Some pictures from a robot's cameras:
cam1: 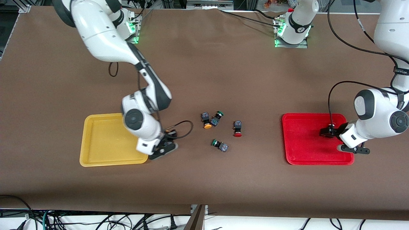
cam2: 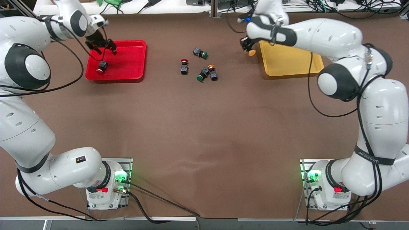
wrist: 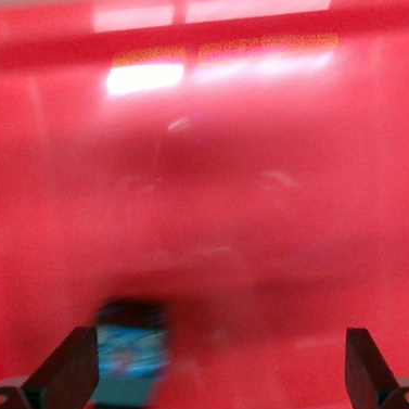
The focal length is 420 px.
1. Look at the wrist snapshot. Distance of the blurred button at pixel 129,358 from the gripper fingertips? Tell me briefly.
5.8 cm away.
